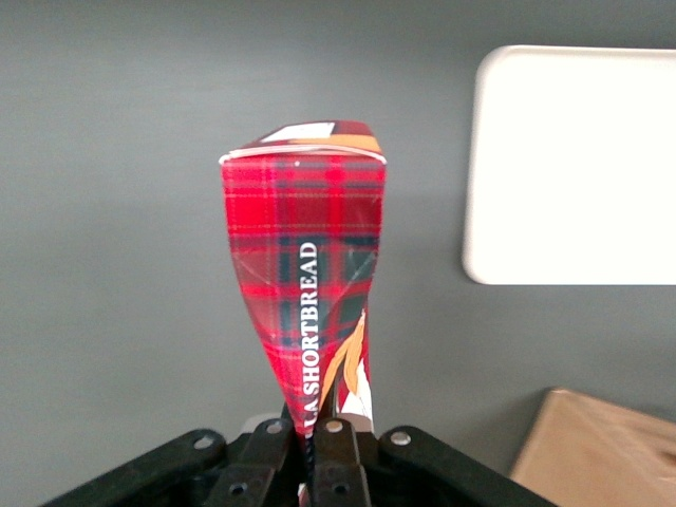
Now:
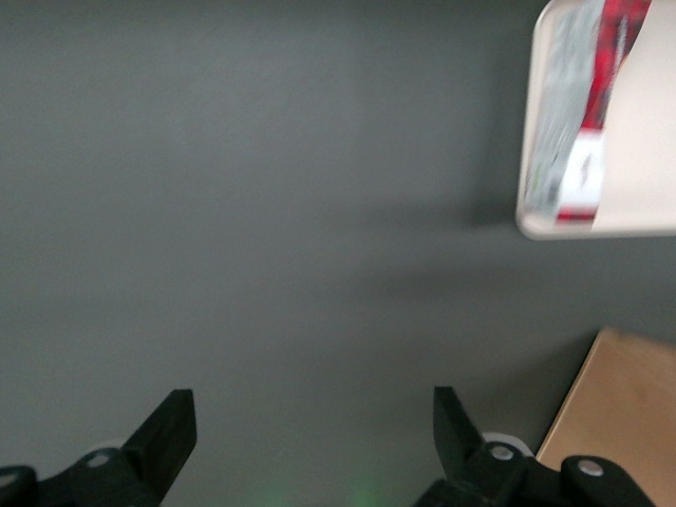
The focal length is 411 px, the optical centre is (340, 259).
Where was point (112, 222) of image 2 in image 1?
[30, 252]
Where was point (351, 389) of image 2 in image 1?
hidden
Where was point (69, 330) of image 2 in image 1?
out of view
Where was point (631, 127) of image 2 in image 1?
[582, 179]
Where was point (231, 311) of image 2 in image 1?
[160, 354]
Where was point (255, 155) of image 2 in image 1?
[192, 188]
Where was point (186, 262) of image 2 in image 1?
[112, 299]
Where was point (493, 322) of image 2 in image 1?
[445, 376]
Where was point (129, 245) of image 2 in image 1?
[48, 278]
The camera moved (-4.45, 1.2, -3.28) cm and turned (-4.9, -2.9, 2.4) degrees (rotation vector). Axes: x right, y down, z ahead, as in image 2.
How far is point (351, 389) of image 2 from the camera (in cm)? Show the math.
Match in image 1: hidden, so can't triangulate
Estimated depth ~ 59.8 cm
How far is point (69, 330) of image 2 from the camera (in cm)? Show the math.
Match in image 1: out of view, so can't triangulate
Estimated depth ~ 56.5 cm
